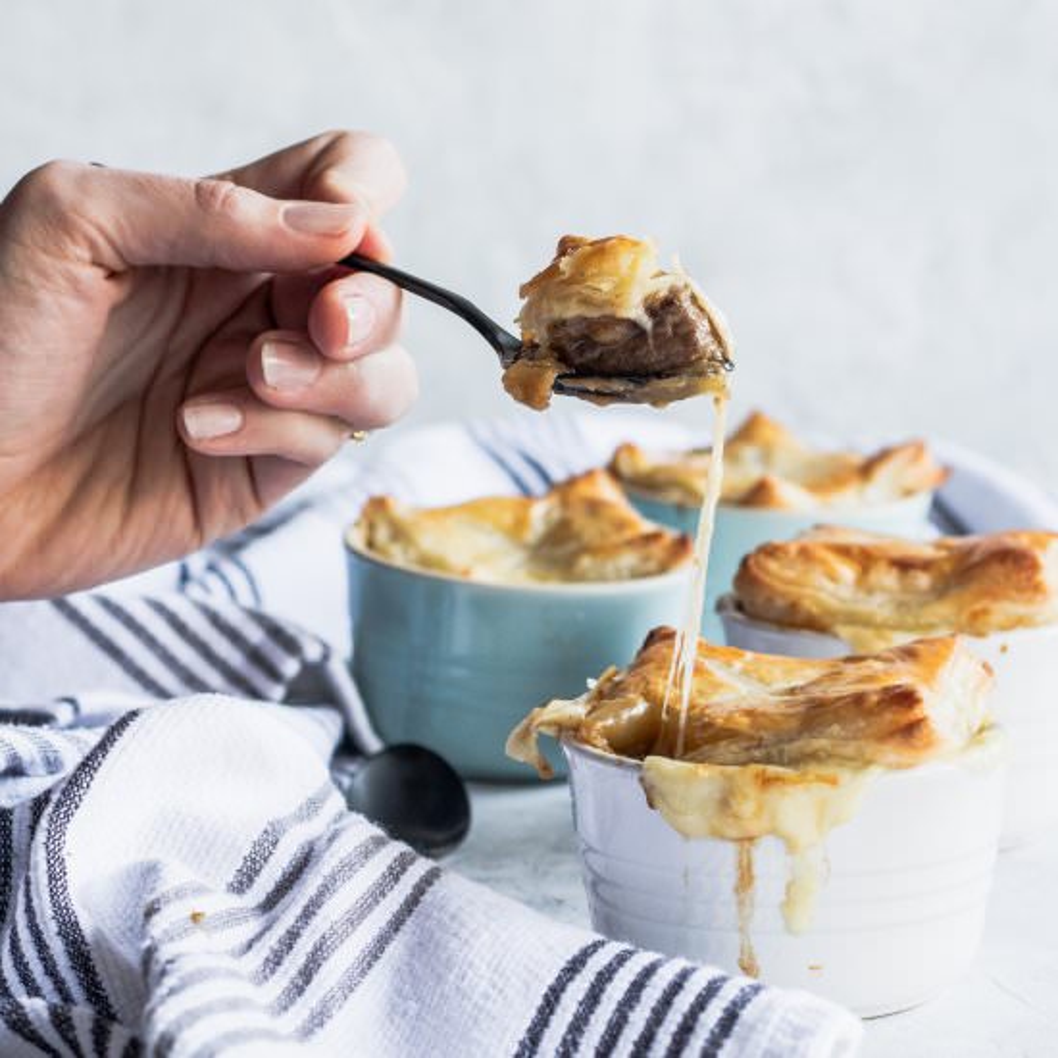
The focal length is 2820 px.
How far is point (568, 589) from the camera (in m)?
0.806
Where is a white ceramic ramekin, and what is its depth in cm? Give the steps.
Position in the image: (860, 895)
Edge pixels: (583, 872), (987, 887)
Apparent size = √((987 − 583)² + (887 − 872)²) = 404 px
True size ≈ 9.2 cm
Depth = focal length × true size ÷ apparent size = 2820 × 9.2 ÷ 404 = 64.2 cm
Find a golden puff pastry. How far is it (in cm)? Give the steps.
Position in the image: (778, 706)
Edge pixels: (512, 733), (985, 695)
Apparent size = √((985 − 512)² + (733 − 695)²) = 475 px
True size ≈ 11.2 cm
Depth = focal length × true size ÷ apparent size = 2820 × 11.2 ÷ 475 = 66.5 cm
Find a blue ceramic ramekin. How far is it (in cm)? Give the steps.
Position in the image: (489, 651)
Edge pixels: (354, 670), (678, 620)
Apparent size = √((678 − 354)² + (670 − 620)²) = 328 px
True size ≈ 9.5 cm
Depth = focal length × true size ÷ apparent size = 2820 × 9.5 ÷ 328 = 81.7 cm
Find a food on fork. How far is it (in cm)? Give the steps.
Position in the image: (616, 329)
Edge pixels: (520, 320), (731, 343)
Apparent size = √((731 − 520)² + (343 − 320)²) = 212 px
True size ≈ 5.1 cm
Depth = focal length × true size ÷ apparent size = 2820 × 5.1 ÷ 212 = 67.8 cm
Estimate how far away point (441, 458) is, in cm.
106.8
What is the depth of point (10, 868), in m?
0.658
